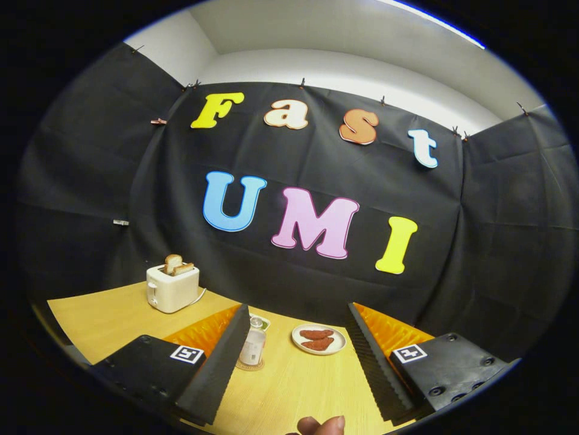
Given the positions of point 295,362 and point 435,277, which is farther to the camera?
point 435,277

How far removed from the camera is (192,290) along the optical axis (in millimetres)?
652

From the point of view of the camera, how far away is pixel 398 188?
2.641 ft

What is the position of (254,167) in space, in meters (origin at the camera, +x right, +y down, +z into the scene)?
(-0.168, -0.272, 0.894)

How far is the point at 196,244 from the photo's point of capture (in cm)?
90.9

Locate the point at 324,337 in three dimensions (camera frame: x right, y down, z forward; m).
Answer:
(0.112, 0.469, 0.552)

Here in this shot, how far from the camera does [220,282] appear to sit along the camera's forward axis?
880 mm

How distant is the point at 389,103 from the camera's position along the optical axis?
86.3 cm

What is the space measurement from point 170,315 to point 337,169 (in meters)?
0.956

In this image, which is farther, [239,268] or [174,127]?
[174,127]

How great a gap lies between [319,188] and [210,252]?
61.6cm

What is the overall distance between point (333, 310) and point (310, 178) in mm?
699

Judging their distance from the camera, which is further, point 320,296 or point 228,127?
point 228,127

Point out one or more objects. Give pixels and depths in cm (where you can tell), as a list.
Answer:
- table (297, 387)
- coaster (249, 368): 33.6 cm

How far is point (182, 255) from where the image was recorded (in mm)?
920

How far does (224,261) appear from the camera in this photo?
884 mm

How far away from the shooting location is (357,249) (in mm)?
807

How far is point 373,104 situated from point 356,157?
0.426 m
